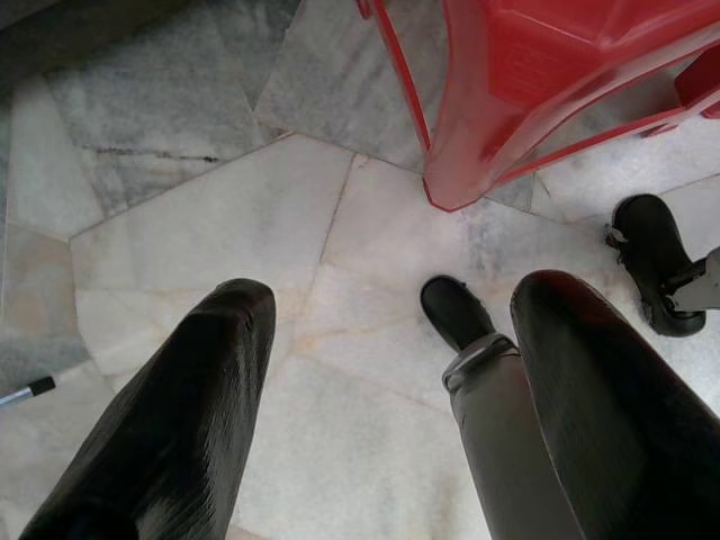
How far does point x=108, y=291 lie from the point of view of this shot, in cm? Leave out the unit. 69.8
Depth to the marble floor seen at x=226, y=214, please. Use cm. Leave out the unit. 65.9
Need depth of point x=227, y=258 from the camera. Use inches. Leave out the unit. 26.2
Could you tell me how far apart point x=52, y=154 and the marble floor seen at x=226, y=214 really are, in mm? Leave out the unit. 287
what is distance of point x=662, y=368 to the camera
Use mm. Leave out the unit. 66
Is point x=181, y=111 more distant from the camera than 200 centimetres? no
